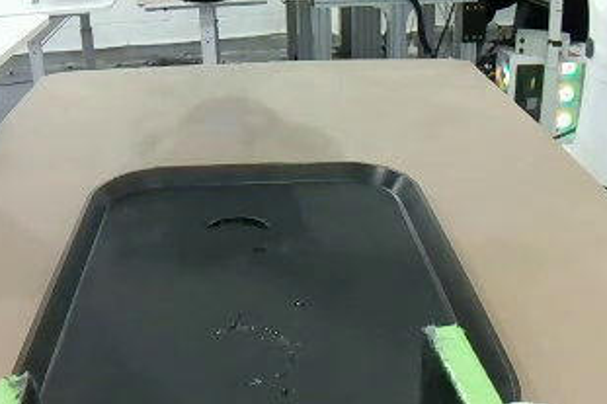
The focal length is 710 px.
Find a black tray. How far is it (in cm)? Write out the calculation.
Location: (233, 319)
Edge pixels: (32, 331), (483, 313)
Apparent span = sqrt((483 - 32)**2 + (331 - 313)**2) = 451 px
True span ~ 26.7 cm
Depth = focal length * true span / apparent span = 710 * 26.7 / 451 = 42.0 cm
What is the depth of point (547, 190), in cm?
55.1
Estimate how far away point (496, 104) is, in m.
0.747
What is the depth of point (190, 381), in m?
0.373
